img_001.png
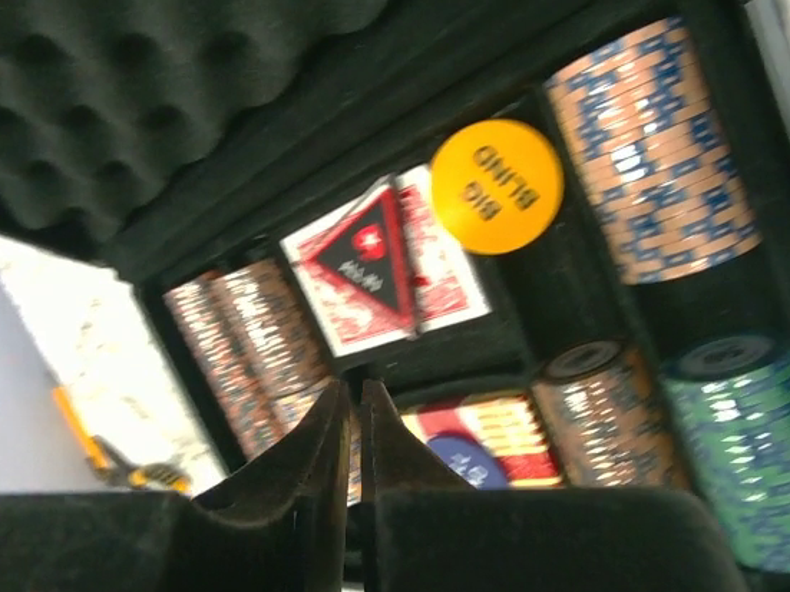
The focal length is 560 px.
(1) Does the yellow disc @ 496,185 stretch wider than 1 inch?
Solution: Yes.
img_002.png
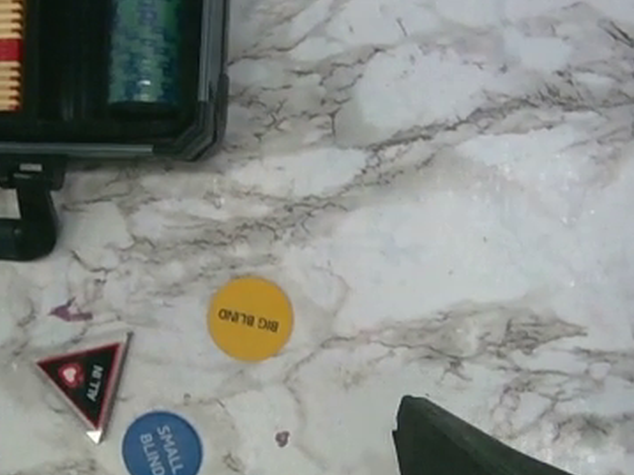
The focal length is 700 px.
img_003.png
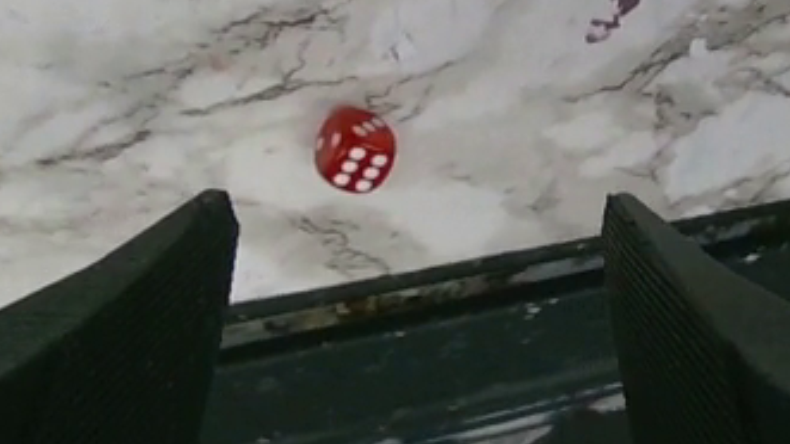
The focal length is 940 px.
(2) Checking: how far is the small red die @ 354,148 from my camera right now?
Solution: It's about 10.1 inches away.
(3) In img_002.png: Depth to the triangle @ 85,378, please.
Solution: I'd say 16.4 inches.
